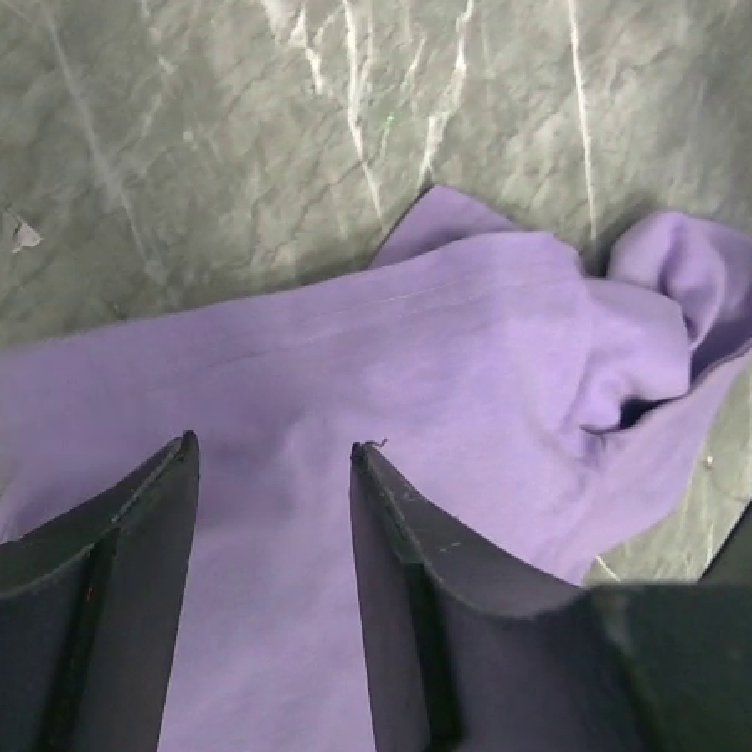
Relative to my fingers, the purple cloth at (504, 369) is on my right.
